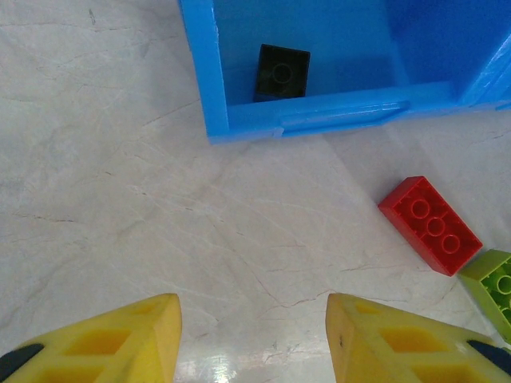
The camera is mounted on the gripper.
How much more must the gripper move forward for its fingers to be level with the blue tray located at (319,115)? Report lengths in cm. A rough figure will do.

Roughly 10 cm ahead of the tips.

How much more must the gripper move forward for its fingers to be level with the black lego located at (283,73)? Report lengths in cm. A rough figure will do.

Roughly 14 cm ahead of the tips.

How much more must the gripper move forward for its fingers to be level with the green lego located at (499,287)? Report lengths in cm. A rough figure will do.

Roughly 10 cm ahead of the tips.

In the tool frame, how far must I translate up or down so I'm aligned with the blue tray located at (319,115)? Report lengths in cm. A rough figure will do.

The gripper's vertical error to the blue tray located at (319,115), expressed in its own frame, is 4 cm up.

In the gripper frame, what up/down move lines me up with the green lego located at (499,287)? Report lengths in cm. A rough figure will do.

Shift 8 cm down.

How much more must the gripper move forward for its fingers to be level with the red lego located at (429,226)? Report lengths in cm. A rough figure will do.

Roughly 11 cm ahead of the tips.

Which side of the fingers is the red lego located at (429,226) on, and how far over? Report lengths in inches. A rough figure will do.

I'd say 5 in to the right.

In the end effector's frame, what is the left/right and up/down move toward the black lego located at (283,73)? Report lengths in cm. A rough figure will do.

You'd move 2 cm to the right and 5 cm up.

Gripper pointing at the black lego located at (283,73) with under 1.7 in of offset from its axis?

No.

